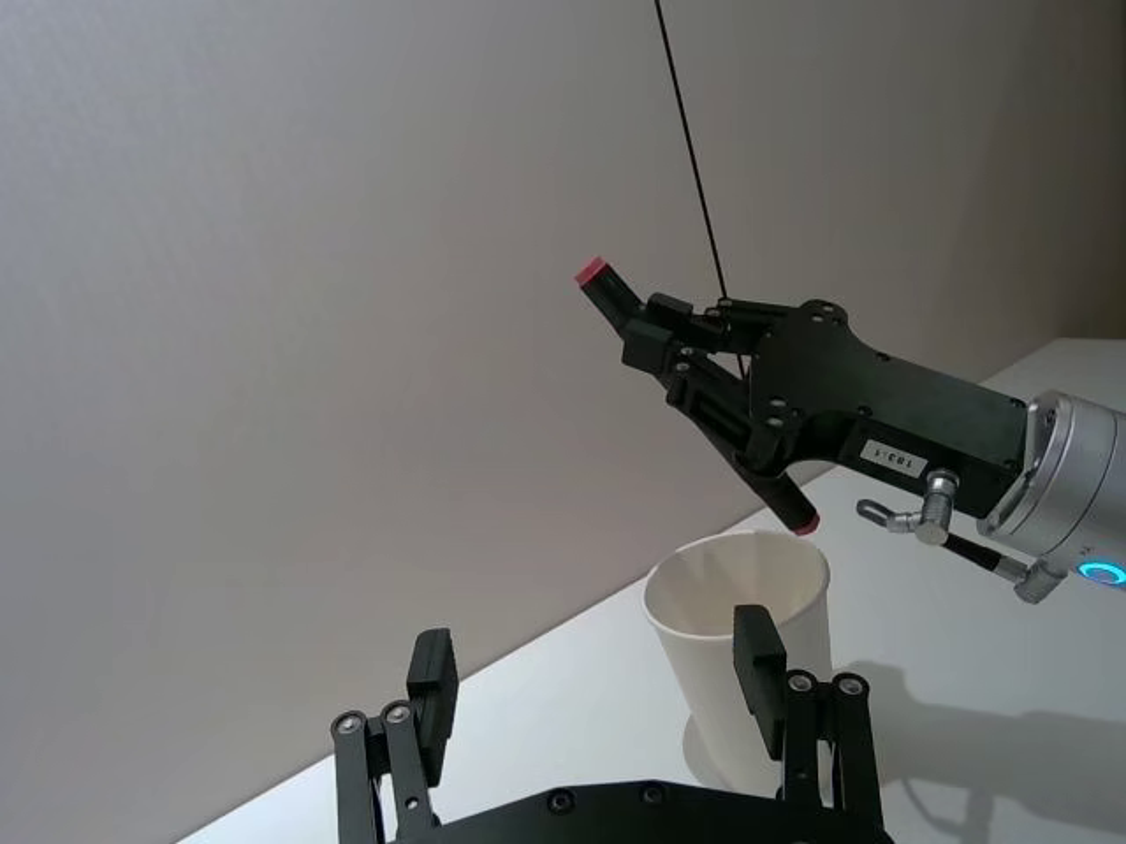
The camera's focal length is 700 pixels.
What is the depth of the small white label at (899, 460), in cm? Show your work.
True size ≈ 2.0 cm
Edge pixels: (864, 448), (922, 469)
Apparent size = √((922 − 864)² + (469 − 448)²) = 62 px
Depth = focal length × true size / apparent size = 700 × 2.0 / 62 = 22.6 cm
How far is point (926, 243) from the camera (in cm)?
64.9
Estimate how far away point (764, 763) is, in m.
0.319
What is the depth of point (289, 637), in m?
0.441
